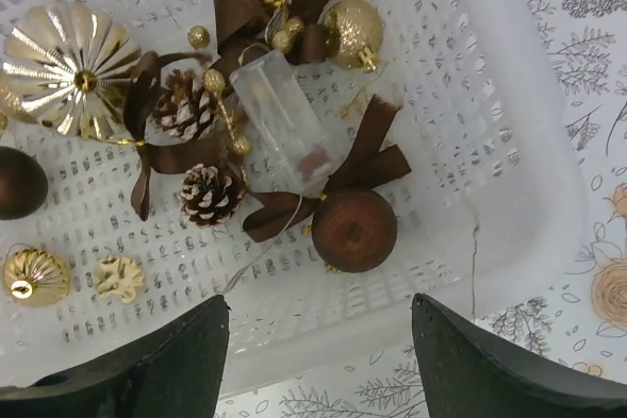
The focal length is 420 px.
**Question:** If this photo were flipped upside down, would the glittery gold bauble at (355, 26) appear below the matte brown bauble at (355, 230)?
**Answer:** yes

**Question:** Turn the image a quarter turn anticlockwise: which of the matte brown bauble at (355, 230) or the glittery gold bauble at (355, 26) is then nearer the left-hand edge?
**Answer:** the glittery gold bauble

